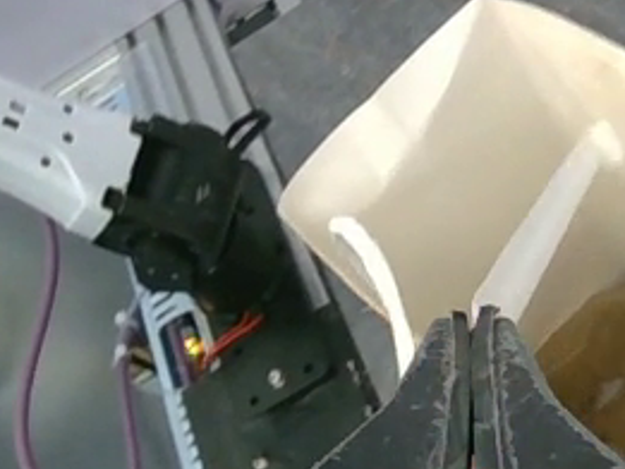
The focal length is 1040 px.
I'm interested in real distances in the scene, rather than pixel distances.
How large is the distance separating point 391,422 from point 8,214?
81.8cm

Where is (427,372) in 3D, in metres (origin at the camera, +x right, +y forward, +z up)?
(0.013, 0.118, -0.016)

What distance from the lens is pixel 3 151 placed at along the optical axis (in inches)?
22.58

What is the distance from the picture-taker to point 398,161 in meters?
0.391

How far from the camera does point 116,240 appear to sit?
60.8 centimetres

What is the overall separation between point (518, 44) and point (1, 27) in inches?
24.31

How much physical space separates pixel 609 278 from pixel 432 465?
462 millimetres

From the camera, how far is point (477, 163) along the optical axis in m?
0.413

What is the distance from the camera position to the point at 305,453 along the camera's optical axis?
63.7cm

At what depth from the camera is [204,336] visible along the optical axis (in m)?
0.718

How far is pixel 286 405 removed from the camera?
659 millimetres

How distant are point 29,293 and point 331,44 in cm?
29.6

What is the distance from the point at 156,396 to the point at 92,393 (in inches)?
2.17

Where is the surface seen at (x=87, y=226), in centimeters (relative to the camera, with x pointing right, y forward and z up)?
(-12.0, 60.0, 0.5)

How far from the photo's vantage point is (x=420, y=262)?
0.426 meters

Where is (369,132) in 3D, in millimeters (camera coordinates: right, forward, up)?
(23, 384, 38)

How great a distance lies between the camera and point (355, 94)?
2.526 feet
